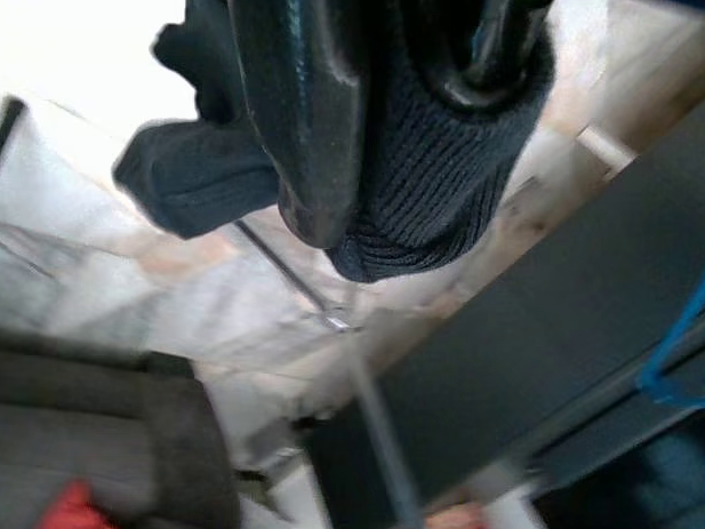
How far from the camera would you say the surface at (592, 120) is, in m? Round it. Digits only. 1.11
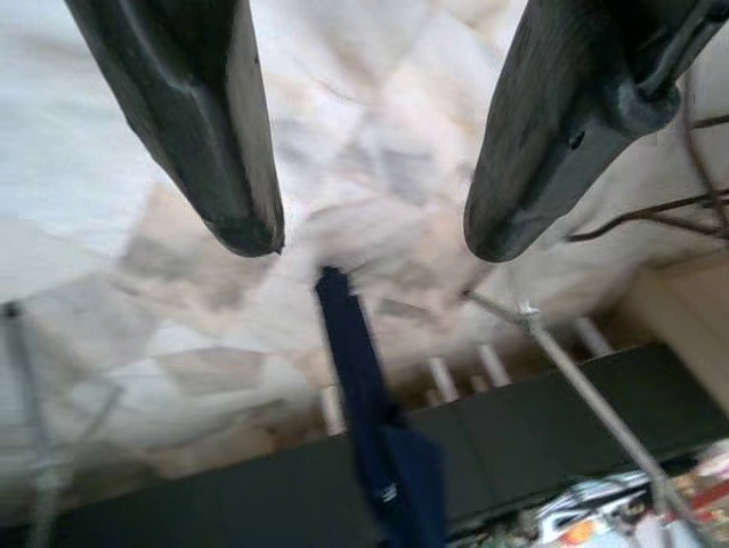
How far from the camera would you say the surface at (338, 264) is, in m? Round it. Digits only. 1.09
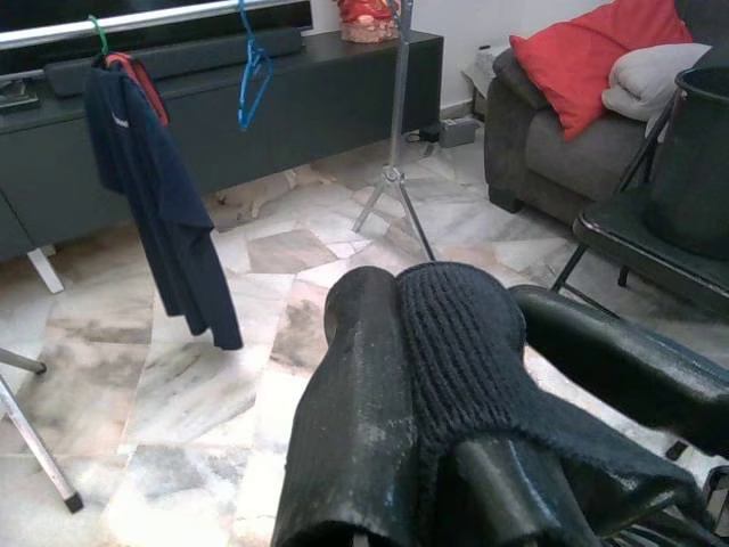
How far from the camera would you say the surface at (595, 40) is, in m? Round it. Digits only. 1.30
